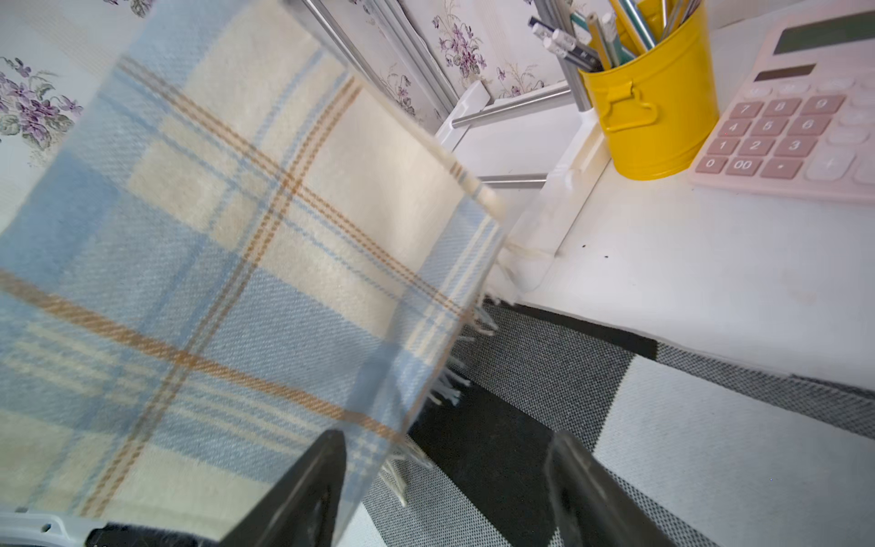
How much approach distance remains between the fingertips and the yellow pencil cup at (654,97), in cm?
Around 21.7 centimeters.
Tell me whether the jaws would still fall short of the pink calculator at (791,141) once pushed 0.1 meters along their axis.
Yes.
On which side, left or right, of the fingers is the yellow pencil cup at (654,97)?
Right.
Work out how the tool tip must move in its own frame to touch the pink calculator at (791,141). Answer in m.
Right: 0.255 meters, then up: 0.068 meters, then forward: 0.179 meters.
